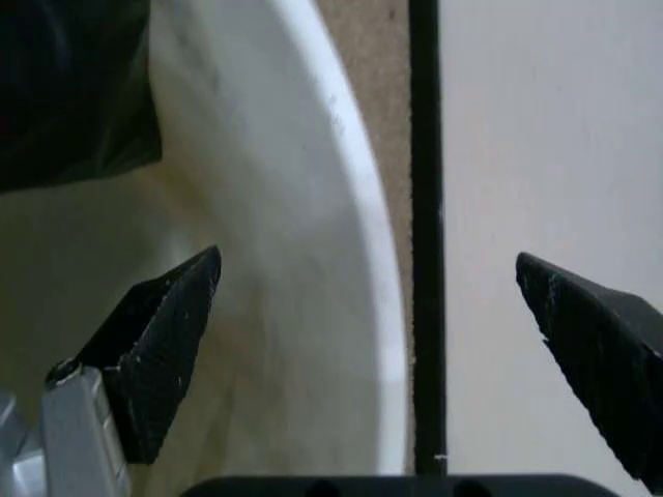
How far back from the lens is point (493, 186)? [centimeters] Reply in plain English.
Point (493, 186) is at a depth of 36.7 centimeters.

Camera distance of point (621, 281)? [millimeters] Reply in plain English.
Point (621, 281) is at a depth of 268 millimeters.

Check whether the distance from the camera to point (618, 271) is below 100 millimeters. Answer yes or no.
No.

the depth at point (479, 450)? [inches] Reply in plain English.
The distance from the camera to point (479, 450) is 15.1 inches.

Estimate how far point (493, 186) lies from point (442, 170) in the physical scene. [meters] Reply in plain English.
The straight-line distance between point (442, 170) and point (493, 186) is 0.075 meters.

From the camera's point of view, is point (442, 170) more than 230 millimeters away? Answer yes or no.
Yes.

